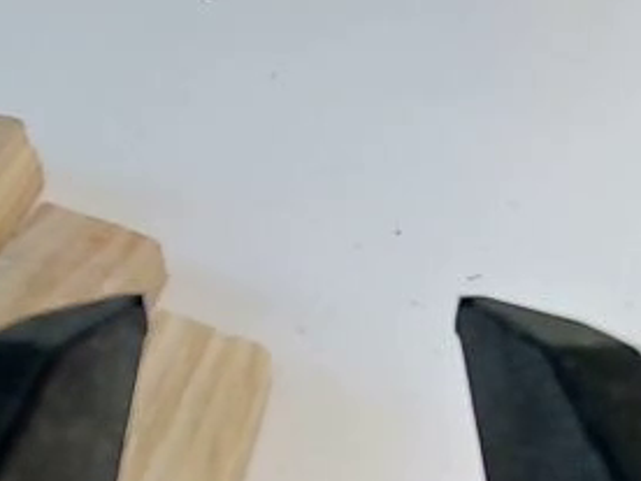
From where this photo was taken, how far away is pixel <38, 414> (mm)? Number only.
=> 66
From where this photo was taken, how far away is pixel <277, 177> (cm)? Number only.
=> 23.4
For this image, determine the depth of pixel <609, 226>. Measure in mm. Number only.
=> 232
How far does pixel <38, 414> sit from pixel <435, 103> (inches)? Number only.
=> 9.3
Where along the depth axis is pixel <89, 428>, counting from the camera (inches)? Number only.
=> 3.1
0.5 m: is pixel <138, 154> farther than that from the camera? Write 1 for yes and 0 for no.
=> 0
